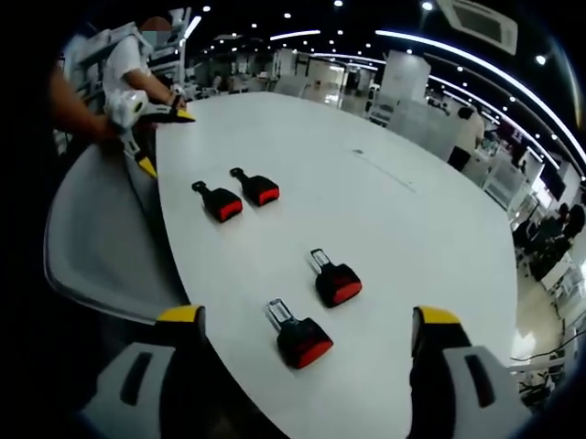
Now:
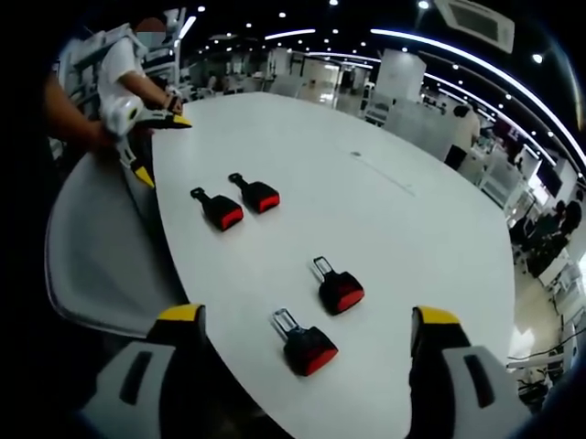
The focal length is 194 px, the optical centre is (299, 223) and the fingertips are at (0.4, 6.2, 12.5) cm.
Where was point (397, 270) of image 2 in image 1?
[397, 265]
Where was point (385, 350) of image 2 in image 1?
[384, 346]
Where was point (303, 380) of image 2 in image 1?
[296, 373]
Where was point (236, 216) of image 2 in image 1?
[235, 207]
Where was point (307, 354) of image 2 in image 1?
[300, 346]
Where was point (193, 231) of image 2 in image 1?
[193, 223]
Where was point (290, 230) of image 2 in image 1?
[289, 223]
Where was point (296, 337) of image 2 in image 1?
[289, 327]
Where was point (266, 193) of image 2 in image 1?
[266, 186]
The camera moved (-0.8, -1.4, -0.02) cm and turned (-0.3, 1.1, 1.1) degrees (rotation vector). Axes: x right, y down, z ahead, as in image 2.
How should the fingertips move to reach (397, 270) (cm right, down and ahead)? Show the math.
Same point in image 1: (397, 265)
Lens distortion: too large to triangulate
Estimated depth: about 30.0 cm
Right of the camera: about 17.1 cm
Down from the camera: about 8.1 cm
From the fingertips = (right, down, depth) - fingertips = (17.1, 8.1, 30.0) - (0.4, 6.2, 12.5) = (16.7, 1.9, 17.5) cm
Between the fingers? no
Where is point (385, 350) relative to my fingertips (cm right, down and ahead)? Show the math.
Same point in image 1: (384, 346)
Lens distortion: too large to triangulate
Estimated depth: about 20.2 cm
Right of the camera: about 11.7 cm
Down from the camera: about 17.3 cm
From the fingertips = (right, down, depth) - fingertips = (11.7, 17.3, 20.2) - (0.4, 6.2, 12.5) = (11.3, 11.1, 7.7) cm
Between the fingers? no
